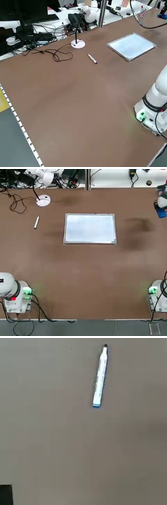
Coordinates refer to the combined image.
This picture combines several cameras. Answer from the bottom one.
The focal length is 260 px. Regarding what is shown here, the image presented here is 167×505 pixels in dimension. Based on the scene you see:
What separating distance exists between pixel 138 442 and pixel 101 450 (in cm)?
8.6

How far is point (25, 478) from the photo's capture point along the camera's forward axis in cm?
62.6

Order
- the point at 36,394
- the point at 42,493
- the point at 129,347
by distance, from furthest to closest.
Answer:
the point at 42,493 → the point at 36,394 → the point at 129,347

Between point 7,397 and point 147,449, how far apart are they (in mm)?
331

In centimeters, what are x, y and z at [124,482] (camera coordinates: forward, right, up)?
(61.4, 9.6, -14.2)

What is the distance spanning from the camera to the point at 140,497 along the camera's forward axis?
619 millimetres

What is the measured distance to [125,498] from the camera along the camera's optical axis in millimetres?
622

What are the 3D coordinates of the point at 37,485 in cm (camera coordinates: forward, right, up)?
(62.8, -10.4, -14.5)

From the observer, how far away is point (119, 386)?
1.860 feet

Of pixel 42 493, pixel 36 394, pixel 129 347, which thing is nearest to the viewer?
pixel 129 347

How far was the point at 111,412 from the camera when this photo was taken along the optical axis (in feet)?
1.90

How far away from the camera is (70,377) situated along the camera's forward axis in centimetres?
57.0

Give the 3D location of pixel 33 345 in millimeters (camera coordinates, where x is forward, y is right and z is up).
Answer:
(561, -105, 161)

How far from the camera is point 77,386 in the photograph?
573 mm

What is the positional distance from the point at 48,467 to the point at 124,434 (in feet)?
0.62

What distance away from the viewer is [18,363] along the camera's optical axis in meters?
0.57

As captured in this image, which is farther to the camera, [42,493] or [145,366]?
[42,493]

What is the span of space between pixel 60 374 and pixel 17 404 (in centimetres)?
11.4

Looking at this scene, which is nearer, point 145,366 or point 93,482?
point 145,366

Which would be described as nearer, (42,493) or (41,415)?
(41,415)

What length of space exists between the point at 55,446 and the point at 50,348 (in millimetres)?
216

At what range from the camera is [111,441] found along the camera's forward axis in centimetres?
59.5

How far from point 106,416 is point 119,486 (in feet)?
0.55
